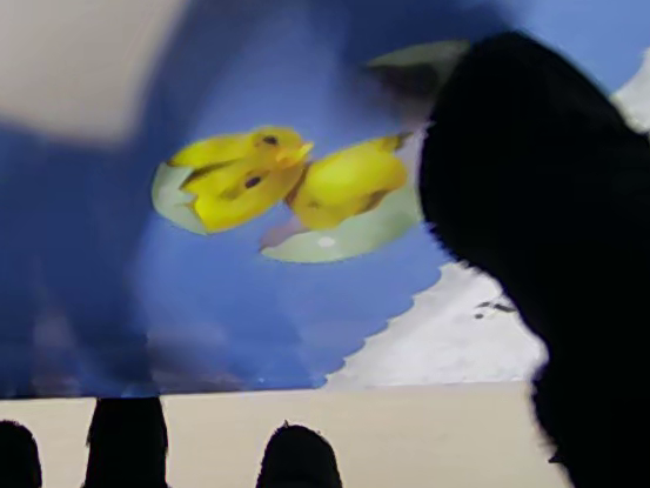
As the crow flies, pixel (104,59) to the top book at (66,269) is 4.8 cm.
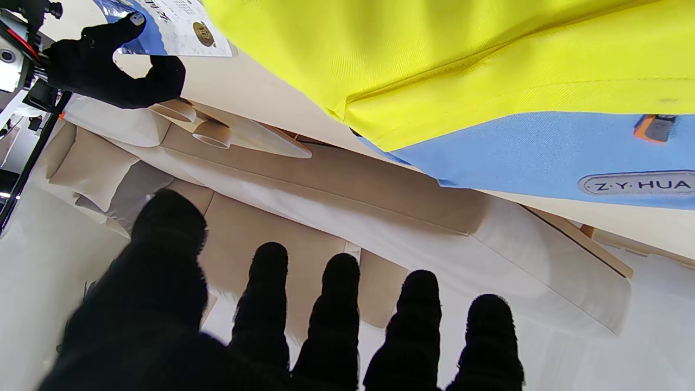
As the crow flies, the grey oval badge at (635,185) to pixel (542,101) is 10.2 cm.
